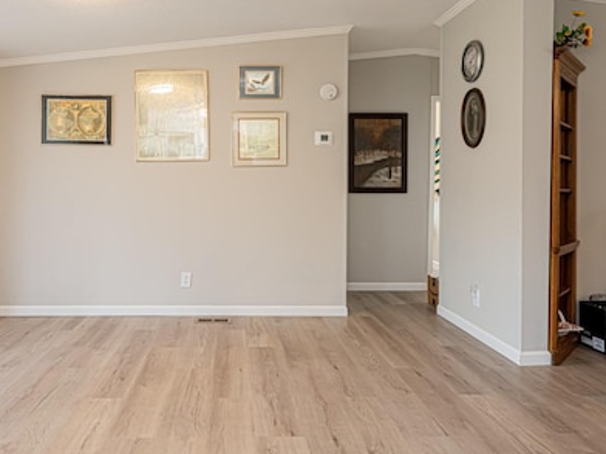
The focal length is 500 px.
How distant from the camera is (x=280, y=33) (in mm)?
4505

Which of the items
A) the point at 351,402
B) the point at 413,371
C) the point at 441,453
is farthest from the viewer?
the point at 413,371

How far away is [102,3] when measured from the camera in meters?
3.43

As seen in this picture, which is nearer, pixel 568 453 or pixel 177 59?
pixel 568 453

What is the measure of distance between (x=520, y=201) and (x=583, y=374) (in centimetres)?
115

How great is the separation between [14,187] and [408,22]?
3942 millimetres

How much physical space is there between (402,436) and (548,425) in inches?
29.8

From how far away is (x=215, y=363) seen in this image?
3.39m

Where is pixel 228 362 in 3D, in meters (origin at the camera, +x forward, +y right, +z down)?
(3.42, -0.51, 0.91)

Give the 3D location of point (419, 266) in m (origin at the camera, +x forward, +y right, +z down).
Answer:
(6.09, 1.36, 0.46)

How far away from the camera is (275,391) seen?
9.63 feet

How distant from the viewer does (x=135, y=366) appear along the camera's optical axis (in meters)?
3.28

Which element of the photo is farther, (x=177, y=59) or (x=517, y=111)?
(x=177, y=59)

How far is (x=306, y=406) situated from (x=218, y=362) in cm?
90

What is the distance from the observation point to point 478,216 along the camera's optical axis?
13.3 feet

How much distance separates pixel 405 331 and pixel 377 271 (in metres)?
1.77

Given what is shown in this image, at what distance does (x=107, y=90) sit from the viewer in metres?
4.49

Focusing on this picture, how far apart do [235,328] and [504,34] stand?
3.05 metres

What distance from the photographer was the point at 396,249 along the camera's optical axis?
19.9 feet

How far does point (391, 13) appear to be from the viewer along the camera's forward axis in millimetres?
4313

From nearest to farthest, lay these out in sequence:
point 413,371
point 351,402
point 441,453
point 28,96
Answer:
1. point 441,453
2. point 351,402
3. point 413,371
4. point 28,96

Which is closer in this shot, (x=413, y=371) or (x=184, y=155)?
(x=413, y=371)

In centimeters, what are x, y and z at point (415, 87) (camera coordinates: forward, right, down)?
(596, 130, -165)
